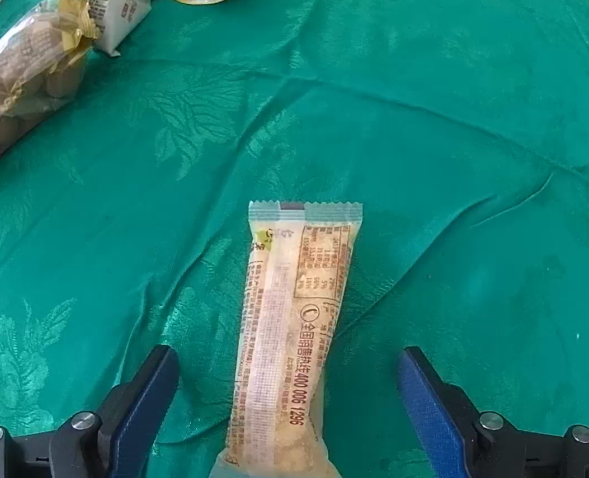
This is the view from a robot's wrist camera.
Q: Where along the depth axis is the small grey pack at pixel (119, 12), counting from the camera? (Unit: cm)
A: Approx. 15.5 cm.
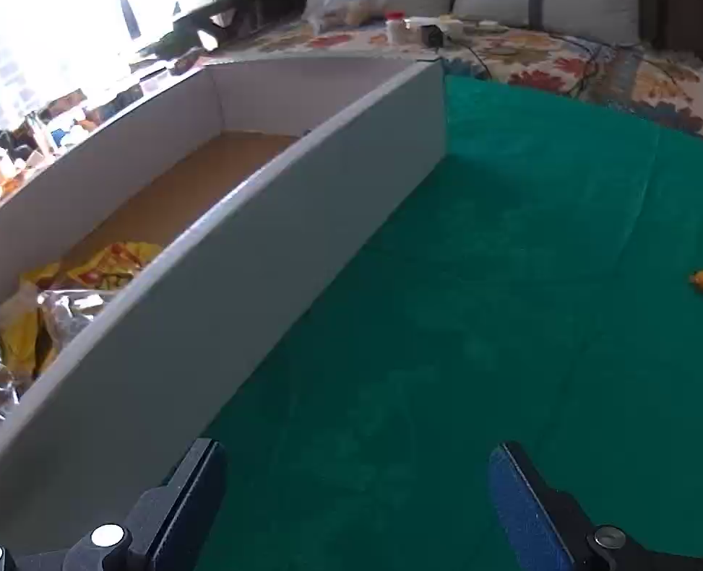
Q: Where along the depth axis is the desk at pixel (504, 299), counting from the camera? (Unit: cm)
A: Approx. 27.4 cm.
